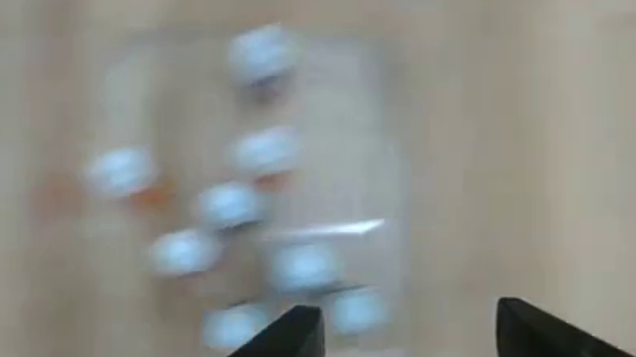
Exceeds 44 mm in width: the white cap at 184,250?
nope

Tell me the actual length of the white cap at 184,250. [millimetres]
31 mm

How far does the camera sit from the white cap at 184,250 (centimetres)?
24 cm

